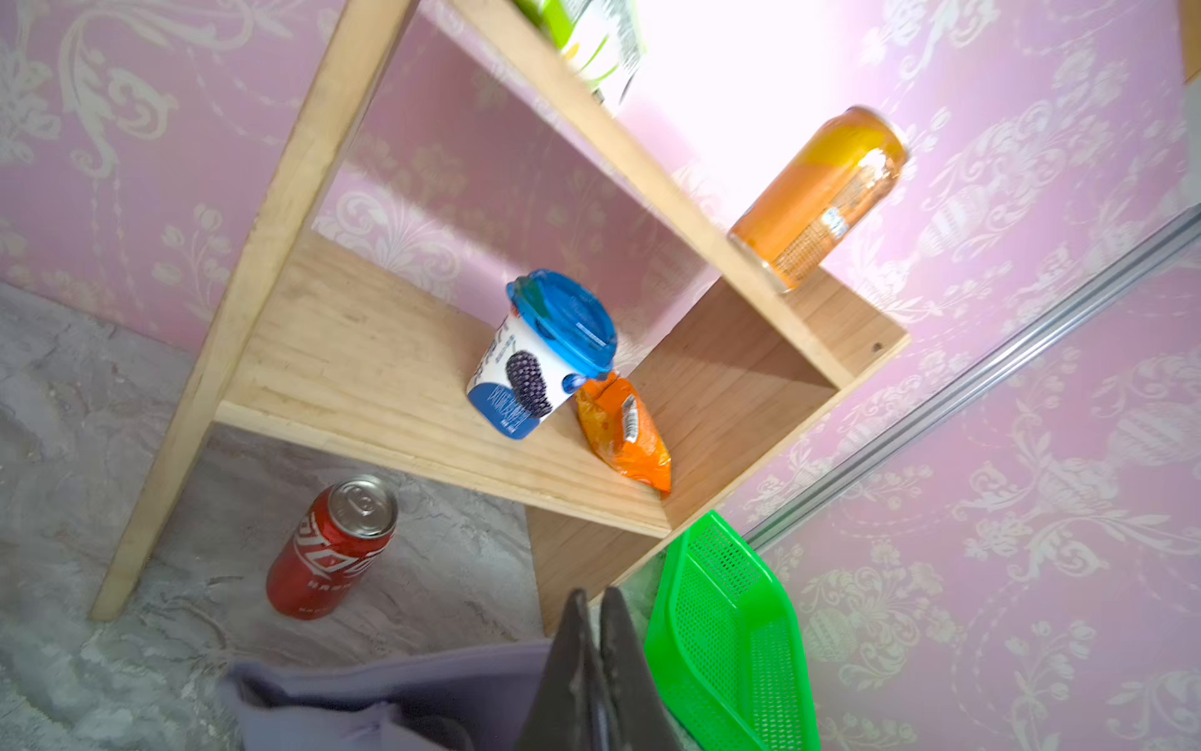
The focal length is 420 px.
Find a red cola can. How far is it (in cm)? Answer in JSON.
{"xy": [344, 533], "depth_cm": 31.2}
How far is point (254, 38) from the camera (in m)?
0.337
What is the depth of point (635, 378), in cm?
55.2
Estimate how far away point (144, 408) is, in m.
0.382
